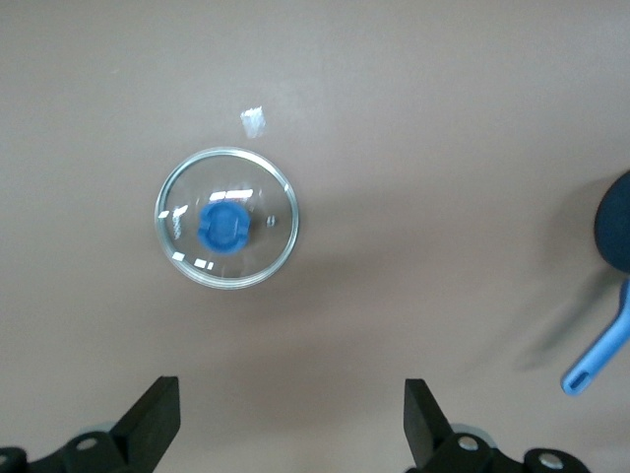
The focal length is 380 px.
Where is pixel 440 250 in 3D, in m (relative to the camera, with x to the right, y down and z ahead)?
(0.164, 0.013, 0.509)

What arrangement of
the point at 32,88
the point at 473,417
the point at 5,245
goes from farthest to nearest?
the point at 473,417, the point at 5,245, the point at 32,88

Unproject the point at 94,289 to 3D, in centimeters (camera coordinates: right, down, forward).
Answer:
(-28.3, 6.1, 47.8)

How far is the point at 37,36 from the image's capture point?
1.338 feet

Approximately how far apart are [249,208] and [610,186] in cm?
48.2

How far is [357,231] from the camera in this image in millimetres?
492

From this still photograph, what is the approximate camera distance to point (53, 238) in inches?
18.05

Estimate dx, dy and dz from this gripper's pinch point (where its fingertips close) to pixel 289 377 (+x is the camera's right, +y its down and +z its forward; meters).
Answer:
(-0.029, 0.129, 0.369)

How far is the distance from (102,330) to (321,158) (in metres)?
0.358

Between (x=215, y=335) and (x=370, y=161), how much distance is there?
0.998ft

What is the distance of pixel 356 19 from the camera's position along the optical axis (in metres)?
0.433

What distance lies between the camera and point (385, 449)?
1.895ft

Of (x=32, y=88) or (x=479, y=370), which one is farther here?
(x=479, y=370)

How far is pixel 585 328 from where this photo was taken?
56.0 centimetres

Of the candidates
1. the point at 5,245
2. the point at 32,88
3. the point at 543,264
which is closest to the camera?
the point at 32,88

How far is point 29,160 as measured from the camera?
435 millimetres

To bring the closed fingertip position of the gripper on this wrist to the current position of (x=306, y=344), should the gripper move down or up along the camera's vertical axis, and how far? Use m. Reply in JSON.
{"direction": "down", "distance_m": 0.080}

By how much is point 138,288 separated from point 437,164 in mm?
411

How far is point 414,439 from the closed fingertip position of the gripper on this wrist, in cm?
5.5

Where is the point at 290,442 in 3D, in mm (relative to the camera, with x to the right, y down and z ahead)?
(-40, 298, 559)

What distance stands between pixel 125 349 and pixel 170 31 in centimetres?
39.5

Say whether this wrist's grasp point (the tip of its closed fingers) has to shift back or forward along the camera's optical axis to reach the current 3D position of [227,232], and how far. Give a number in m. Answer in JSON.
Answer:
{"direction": "forward", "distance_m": 0.271}

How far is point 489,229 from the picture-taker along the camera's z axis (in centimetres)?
50.9

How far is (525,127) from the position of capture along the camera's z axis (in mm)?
481

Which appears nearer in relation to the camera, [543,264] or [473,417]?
[543,264]

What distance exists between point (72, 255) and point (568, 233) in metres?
0.650

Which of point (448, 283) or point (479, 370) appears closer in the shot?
point (448, 283)
